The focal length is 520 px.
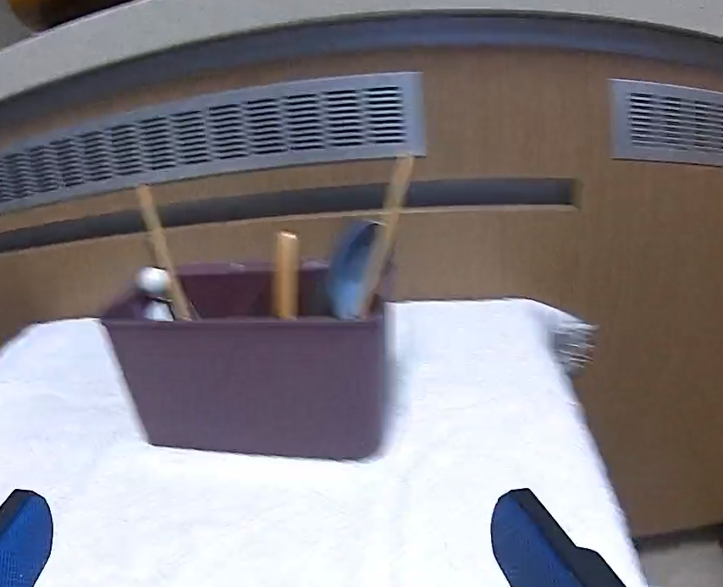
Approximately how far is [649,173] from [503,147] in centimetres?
16.3

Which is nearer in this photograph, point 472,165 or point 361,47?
point 361,47

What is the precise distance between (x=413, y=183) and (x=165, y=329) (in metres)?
0.29

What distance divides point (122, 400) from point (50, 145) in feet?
1.00

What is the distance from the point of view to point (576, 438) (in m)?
0.33

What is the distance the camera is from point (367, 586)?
0.783ft

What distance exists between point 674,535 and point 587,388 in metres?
0.49

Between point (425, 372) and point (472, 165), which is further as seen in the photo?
point (472, 165)

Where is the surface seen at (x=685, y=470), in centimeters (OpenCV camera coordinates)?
(48.6, 23.8, 62.4)

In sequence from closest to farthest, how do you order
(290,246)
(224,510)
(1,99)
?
(224,510)
(290,246)
(1,99)

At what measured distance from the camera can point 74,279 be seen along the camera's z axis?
0.55 metres

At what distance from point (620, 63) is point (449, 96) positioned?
180 mm

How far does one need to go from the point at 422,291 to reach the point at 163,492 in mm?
327

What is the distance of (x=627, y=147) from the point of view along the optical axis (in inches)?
18.14

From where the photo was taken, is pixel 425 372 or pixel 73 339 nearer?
pixel 425 372

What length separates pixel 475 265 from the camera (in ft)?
1.71

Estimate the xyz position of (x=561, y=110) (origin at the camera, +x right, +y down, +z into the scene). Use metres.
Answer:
(0.196, -0.175, 0.453)

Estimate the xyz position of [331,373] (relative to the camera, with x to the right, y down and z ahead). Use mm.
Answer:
(-17, 46, 300)

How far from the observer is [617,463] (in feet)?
2.04

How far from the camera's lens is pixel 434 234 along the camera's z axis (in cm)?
51.2

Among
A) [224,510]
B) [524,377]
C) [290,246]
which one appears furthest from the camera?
[524,377]

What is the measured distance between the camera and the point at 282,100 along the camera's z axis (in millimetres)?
464

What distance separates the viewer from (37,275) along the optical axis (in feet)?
1.81
